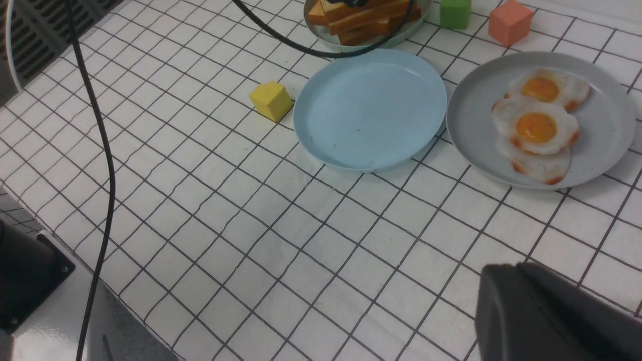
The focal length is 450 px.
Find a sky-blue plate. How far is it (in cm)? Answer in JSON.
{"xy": [371, 104], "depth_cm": 56.7}
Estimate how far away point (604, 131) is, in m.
0.477
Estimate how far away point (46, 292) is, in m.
0.520
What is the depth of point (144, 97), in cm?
67.5
